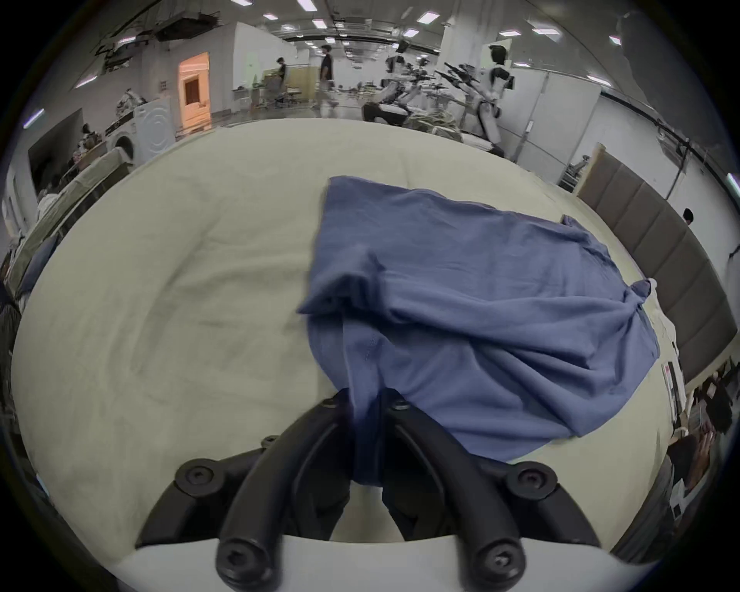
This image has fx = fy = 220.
### So is point (x=400, y=338) further from the camera than 300 mm, would you say?
No

### How far back from the lens is point (x=232, y=412)? Roughly is fine. Tell me briefly.
About 89 mm from the camera.

### Give me the direct distance from point (x=512, y=174) to point (x=283, y=392). Roughly is fine. Tell me briefly.
My estimate is 763 mm.

